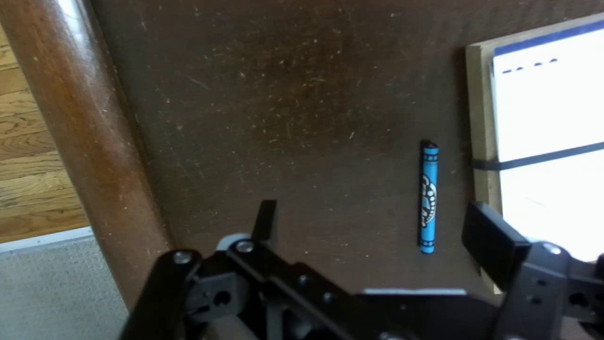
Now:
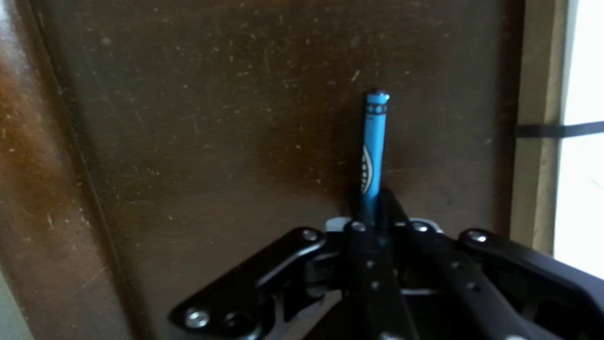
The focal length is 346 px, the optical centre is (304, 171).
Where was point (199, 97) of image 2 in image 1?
[243, 159]
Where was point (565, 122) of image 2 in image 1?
[500, 159]
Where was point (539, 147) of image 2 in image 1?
[486, 177]
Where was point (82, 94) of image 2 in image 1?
[163, 163]
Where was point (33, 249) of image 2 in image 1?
[138, 272]
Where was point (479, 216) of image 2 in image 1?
[452, 225]
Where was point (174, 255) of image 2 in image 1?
hidden
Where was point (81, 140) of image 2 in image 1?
[163, 194]
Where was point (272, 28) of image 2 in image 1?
[291, 109]
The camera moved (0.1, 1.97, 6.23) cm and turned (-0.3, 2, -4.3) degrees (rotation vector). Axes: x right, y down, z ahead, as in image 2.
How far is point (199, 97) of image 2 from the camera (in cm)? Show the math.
Same point in image 1: (243, 159)
Lens distortion: small
Without the rotation = (243, 159) rotated by (0.3, -2, 4.3) degrees = (232, 152)
Disparity in y = 152 - 97 = 55 px
Pixels from centre = 152 - 171 = -19 px
Depth = (focal length · move down - pixels from centre · move ahead) / disparity = (346 · 1.97 - (-19) · 6.23) / 55 = (681.62 - (-118.37)) / 55 = 799.99 / 55 = 14.5 cm
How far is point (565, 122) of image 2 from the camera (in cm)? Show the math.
Same point in image 1: (500, 159)
Lens distortion: small
Without the rotation = (500, 159) rotated by (0.3, -2, 4.3) degrees = (485, 171)
Disparity in x = 485 - 565 = -80 px
Pixels from centre = 485 - 304 = 181 px
Depth = (focal length · move right - pixels from centre · move ahead) / disparity = (346 · 0.1 - 181 · 6.23) / (-80) = (34.6 - 1127.63) / (-80) = -1093.03 / (-80) = 13.7 cm
